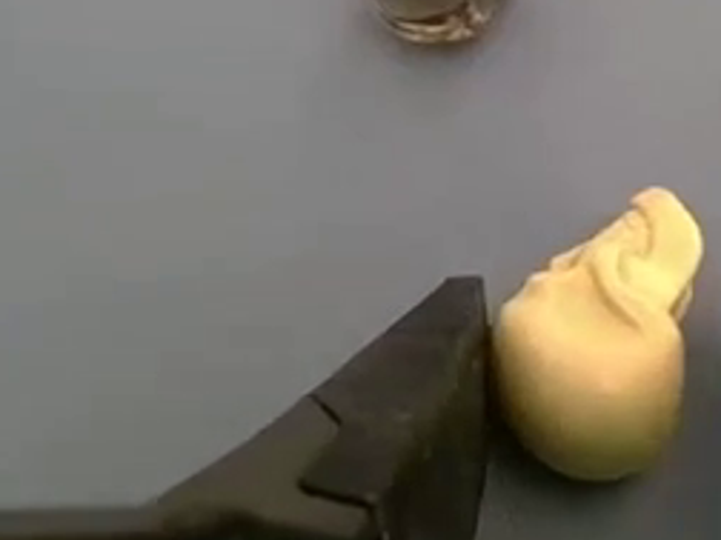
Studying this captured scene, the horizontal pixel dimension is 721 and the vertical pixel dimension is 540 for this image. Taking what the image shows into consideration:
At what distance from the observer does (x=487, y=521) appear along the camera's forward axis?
102 mm

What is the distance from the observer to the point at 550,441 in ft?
0.318

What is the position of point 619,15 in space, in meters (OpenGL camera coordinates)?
(0.038, 0.037, -0.130)

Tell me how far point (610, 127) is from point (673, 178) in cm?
1.1

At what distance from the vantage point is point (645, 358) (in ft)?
0.306

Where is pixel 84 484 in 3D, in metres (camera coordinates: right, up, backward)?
(-0.028, -0.022, -0.105)

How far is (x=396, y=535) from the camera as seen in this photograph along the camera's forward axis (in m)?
0.066

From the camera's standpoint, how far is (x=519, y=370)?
96 millimetres

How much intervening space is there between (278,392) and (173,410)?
0.011 metres

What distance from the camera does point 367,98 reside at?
4.91 inches

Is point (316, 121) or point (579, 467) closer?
point (579, 467)

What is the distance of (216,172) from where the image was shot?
0.120m

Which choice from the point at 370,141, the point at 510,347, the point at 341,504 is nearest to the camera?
the point at 341,504

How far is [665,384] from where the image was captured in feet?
0.308

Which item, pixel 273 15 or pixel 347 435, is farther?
pixel 273 15

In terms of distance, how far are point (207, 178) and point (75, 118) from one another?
0.062 ft

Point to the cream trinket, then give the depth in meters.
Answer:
(593,350), 0.094 meters

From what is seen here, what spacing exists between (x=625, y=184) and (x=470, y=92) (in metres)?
0.024
